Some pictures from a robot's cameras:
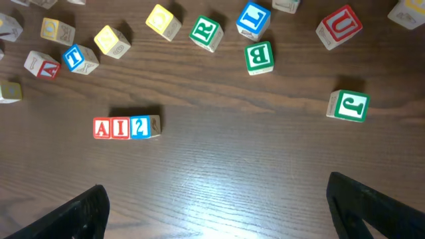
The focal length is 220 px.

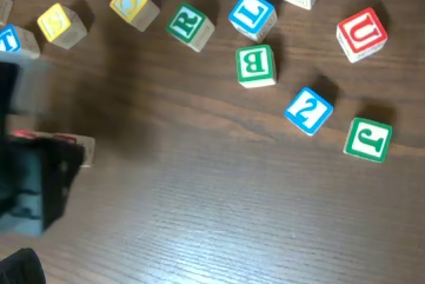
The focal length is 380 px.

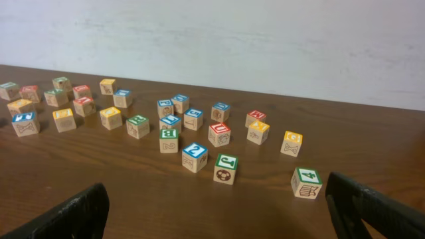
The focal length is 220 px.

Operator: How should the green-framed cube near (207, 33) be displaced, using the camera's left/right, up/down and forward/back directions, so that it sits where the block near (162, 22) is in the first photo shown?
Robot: 2.2 inches to the left, then 0.8 inches up, then 0.5 inches forward
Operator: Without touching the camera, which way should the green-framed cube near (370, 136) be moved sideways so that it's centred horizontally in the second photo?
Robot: Left
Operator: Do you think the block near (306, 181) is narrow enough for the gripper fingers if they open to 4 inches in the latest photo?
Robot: Yes
